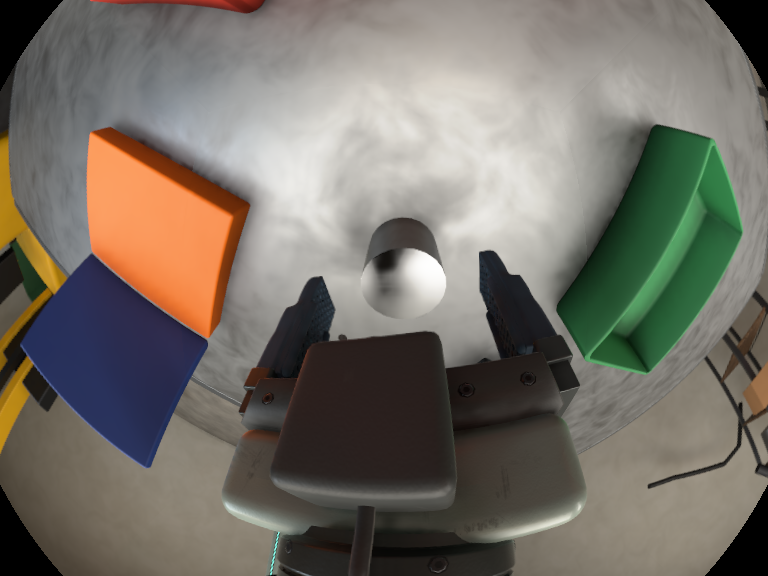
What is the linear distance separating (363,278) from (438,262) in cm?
4.5

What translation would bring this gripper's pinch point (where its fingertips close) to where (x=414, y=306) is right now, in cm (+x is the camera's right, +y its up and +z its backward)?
(0.8, -1.5, -0.7)

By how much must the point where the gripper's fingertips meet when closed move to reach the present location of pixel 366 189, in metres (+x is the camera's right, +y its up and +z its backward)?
(-0.023, 0.066, -0.016)

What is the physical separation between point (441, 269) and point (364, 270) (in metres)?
0.045

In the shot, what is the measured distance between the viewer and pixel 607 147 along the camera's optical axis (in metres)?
0.131

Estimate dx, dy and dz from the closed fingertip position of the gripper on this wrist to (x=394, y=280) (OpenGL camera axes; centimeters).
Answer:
(-0.5, 0.1, 0.3)

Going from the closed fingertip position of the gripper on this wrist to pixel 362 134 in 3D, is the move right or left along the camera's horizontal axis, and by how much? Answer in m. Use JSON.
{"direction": "left", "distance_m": 0.025}

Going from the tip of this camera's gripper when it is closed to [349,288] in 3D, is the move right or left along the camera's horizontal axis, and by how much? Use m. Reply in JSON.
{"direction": "left", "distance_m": 0.041}

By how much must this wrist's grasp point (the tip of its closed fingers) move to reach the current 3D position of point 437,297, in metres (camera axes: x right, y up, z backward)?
(0.022, -0.009, -0.002)

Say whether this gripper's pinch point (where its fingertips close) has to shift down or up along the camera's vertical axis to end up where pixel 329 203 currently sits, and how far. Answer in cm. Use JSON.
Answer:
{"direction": "up", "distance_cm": 5.9}

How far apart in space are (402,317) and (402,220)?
0.221ft

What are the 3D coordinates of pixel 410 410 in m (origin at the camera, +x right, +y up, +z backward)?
(0.004, -0.020, -0.040)

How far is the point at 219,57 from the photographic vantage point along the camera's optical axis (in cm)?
11.0

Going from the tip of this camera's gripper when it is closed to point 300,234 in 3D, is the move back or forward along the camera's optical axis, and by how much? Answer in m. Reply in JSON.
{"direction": "forward", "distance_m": 0.038}

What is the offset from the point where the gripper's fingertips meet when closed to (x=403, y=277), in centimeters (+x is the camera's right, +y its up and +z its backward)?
(0.0, 0.3, 0.5)

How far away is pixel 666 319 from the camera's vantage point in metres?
0.179

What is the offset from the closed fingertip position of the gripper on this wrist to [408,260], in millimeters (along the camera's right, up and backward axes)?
(3, 12, 12)

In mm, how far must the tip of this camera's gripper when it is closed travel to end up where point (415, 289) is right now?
9

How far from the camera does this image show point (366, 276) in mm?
154

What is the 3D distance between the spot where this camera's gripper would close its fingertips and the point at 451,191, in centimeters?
7.6
